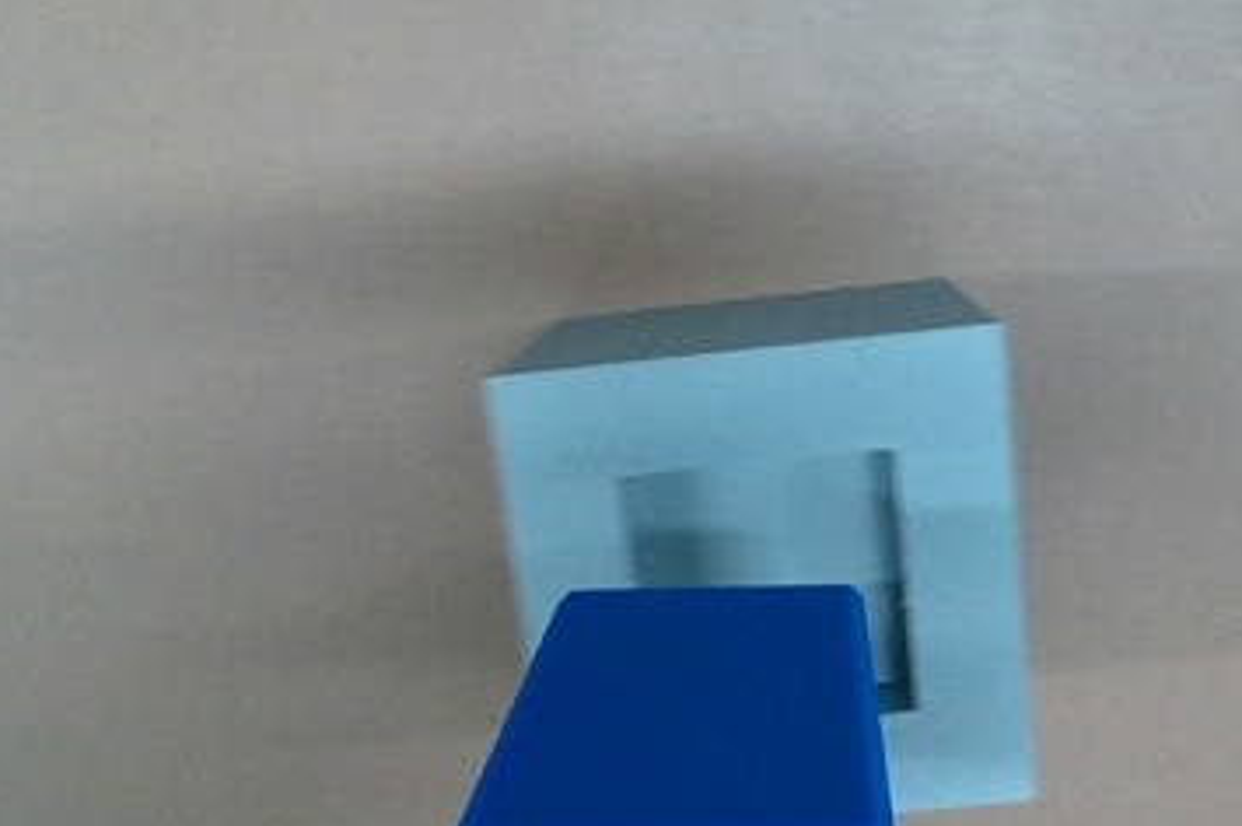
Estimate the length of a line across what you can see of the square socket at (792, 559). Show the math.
Real size ≈ 9.1 cm
Endpoints: (511, 585), (1020, 538)
Size in the image = √((1020 - 511)² + (585 - 538)²) = 511 px
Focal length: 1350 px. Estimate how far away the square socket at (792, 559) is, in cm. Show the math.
Distance from the camera = focal length · real size / size in the image = 1350 · 9.1 / 511 = 24.0 cm
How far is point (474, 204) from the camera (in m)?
0.302
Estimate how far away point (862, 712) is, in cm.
15.9
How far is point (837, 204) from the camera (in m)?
0.302
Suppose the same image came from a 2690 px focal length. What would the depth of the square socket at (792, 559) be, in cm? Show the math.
Distance from the camera = focal length · real size / size in the image = 2690 · 9.1 / 511 = 47.9 cm
